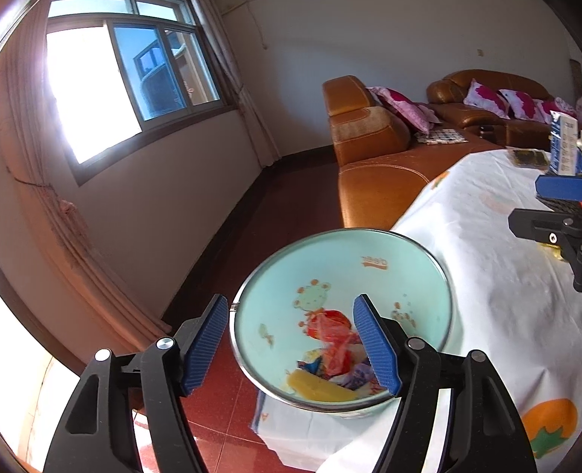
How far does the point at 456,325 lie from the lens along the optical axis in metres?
0.143

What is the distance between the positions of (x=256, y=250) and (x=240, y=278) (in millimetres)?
254

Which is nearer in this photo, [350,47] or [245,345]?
[245,345]

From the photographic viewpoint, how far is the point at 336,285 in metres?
0.338

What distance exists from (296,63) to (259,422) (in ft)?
9.187

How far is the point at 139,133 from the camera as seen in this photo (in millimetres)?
1017

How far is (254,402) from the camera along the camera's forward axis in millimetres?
660

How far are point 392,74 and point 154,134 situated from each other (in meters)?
2.377

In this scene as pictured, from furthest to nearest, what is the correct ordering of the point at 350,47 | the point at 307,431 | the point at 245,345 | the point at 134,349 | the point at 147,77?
the point at 350,47, the point at 147,77, the point at 134,349, the point at 307,431, the point at 245,345

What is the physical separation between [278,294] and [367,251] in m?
0.130

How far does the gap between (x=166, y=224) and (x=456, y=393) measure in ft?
4.406

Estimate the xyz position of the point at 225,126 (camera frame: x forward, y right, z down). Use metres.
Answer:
(1.881, -0.587, -0.996)

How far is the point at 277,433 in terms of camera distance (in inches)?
10.81

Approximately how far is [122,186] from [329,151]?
7.352 ft

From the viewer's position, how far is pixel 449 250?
0.648 feet

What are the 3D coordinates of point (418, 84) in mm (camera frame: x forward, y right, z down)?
(1892, 1425, -1700)

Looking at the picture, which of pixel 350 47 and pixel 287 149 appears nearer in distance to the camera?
pixel 350 47

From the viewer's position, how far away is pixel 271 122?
8.031ft

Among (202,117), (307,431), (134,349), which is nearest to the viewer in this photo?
(307,431)

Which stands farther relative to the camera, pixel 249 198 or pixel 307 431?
pixel 249 198

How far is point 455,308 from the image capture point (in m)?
0.153

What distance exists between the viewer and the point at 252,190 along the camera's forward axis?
2166mm

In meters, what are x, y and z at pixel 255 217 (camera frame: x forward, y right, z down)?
(1.882, -0.288, -0.157)
